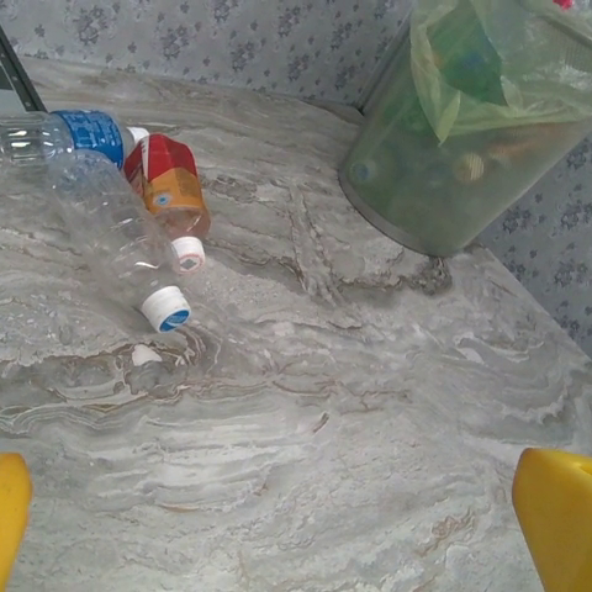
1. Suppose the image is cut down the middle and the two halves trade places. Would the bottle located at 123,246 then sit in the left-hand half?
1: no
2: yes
1
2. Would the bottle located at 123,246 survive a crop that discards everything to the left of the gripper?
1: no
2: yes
1
